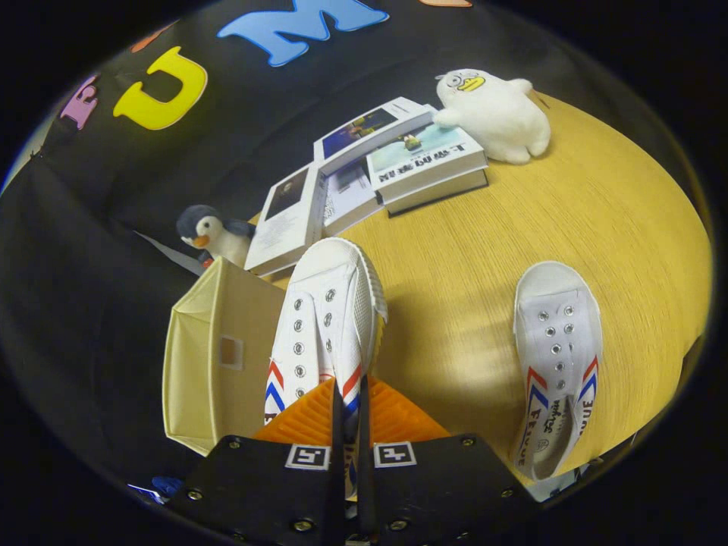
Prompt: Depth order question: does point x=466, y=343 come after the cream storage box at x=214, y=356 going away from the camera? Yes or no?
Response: yes

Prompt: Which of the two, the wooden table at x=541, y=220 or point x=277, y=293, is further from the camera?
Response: point x=277, y=293

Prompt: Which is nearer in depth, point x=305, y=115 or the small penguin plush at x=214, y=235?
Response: the small penguin plush at x=214, y=235

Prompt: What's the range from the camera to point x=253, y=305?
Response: approx. 27.6 centimetres

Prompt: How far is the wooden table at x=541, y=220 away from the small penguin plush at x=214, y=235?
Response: approx. 57.3 centimetres

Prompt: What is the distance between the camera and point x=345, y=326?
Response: approx. 13.6 centimetres

